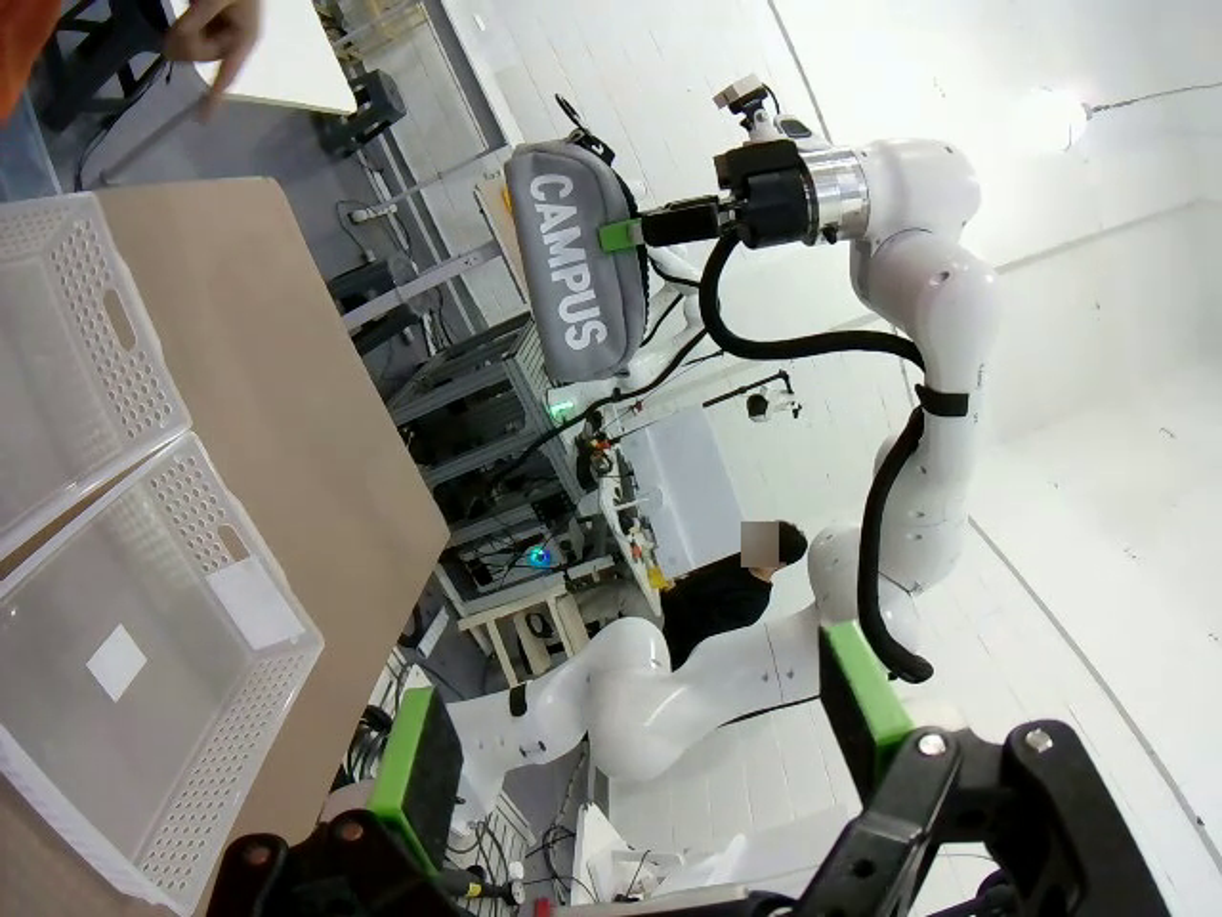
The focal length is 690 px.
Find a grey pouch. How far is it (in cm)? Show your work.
Pixel: (587, 291)
Edge pixels: (559, 142), (603, 377)
Apparent span = √((603 - 559)² + (377 - 142)²) = 239 px
True span ≈ 20.3 cm
Depth = focal length · true span / apparent span = 690 · 20.3 / 239 = 58.6 cm
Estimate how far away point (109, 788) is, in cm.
34.1
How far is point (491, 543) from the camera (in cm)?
281.8
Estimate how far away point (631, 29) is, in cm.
328.4
